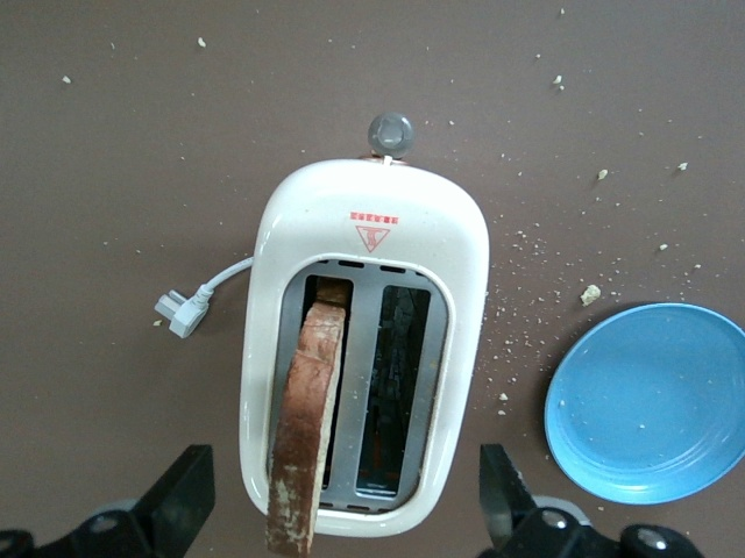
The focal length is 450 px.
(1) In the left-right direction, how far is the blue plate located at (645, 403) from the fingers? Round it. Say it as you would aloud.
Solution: Twenty-six centimetres to the right.
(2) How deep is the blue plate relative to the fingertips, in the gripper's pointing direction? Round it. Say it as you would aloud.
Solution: Twenty-five centimetres.
